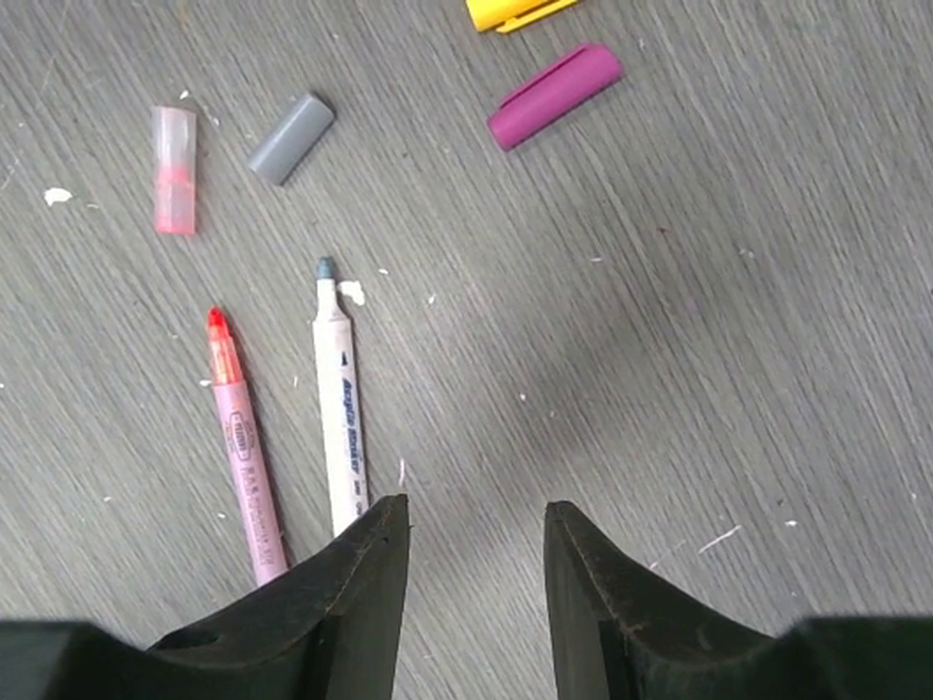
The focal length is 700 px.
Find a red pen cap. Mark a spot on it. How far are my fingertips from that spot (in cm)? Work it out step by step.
Where the fingertips would meet: at (474, 514), depth ≈ 14.9 cm
Red pen cap: at (173, 124), depth ≈ 21.8 cm
Forward = object depth − fingertip depth = 21.8 − 14.9 = 6.9 cm
Right of the fingertips ≈ -9.7 cm
Down from the fingertips ≈ -11.5 cm
Total distance = √(forward² + right² + down²) = √(6.9² + (-9.7)² + (-11.5)²) = 16.6 cm
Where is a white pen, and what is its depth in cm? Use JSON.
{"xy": [335, 353], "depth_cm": 23.1}
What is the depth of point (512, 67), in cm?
21.5
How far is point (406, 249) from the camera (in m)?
0.230
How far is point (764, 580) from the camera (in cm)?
24.5
